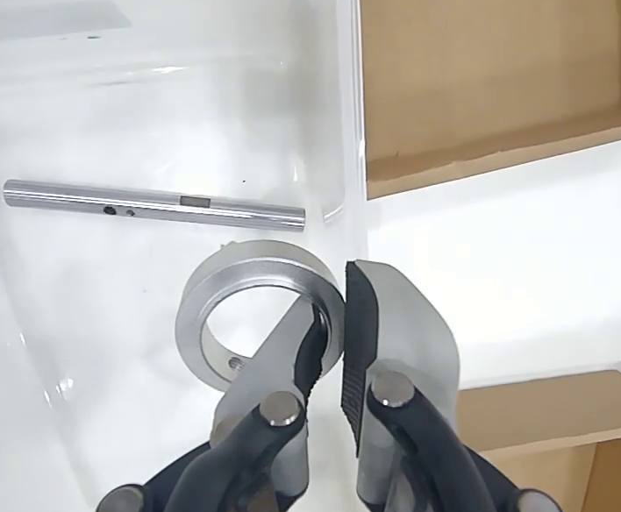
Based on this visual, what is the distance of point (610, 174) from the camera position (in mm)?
272

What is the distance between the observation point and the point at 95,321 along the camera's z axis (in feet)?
0.849

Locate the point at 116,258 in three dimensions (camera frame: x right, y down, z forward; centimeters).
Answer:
(-11.0, 0.4, 25.1)

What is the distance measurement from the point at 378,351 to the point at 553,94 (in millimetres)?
245

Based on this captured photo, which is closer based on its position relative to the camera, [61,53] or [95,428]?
[61,53]

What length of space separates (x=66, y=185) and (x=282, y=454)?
21.6 cm

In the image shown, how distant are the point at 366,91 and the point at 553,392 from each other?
0.772ft

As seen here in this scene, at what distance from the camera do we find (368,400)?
3.37 inches

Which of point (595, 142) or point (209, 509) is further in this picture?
point (595, 142)

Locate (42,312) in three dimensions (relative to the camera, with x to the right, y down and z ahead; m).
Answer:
(-0.154, 0.035, 0.254)

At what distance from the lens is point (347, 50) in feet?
0.479

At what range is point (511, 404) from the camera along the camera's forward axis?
0.269 metres

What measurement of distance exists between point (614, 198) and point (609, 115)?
0.067 meters

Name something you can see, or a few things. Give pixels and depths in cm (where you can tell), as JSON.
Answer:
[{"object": "silver metal ring", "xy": [253, 302]}, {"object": "clear plastic bin", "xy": [351, 28]}, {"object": "slim steel rod", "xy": [146, 209], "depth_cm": 24.5}]

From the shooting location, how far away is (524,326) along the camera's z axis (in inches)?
11.64

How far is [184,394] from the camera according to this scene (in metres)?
0.277

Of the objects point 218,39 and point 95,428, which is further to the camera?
point 95,428

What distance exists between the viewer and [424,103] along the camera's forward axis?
25.2 cm
